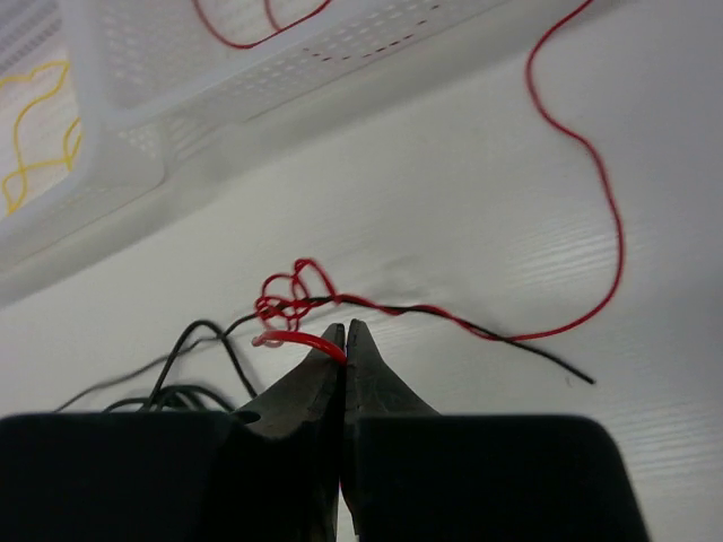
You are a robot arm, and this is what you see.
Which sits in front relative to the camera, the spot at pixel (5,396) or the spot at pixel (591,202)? the spot at pixel (591,202)
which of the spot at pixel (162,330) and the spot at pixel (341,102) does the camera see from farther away the spot at pixel (162,330)
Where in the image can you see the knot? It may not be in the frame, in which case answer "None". (290,297)
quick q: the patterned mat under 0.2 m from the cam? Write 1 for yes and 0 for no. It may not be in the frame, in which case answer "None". None
